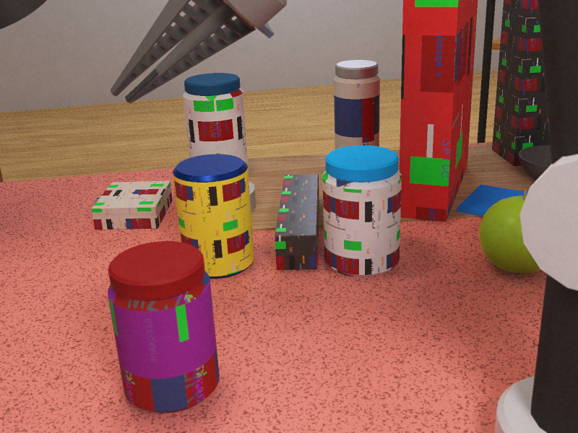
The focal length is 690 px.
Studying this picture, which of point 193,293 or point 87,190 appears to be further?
point 87,190

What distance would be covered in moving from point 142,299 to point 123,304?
16mm

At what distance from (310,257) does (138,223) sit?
9.24 inches

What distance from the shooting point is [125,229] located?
817mm

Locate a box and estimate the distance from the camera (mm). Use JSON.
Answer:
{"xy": [132, 206], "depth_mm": 808}

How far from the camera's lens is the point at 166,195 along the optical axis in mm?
861

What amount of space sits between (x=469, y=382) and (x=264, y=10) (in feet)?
1.047

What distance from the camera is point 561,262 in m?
0.363

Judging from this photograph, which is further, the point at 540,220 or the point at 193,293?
the point at 193,293

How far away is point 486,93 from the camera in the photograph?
185.6cm

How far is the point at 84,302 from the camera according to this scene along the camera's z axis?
662mm

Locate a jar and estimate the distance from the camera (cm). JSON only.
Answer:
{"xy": [215, 115], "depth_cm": 88.6}

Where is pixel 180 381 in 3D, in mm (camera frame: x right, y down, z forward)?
(-77, 118, 493)

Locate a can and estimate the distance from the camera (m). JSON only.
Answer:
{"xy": [215, 211], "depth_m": 0.662}

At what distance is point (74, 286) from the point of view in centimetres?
69.4

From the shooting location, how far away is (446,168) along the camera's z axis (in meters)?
0.766

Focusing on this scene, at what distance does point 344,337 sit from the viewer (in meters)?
0.589

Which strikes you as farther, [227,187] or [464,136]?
[464,136]

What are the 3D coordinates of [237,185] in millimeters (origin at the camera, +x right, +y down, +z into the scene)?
(-50, -30, 664)

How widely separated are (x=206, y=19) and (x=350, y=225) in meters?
0.235
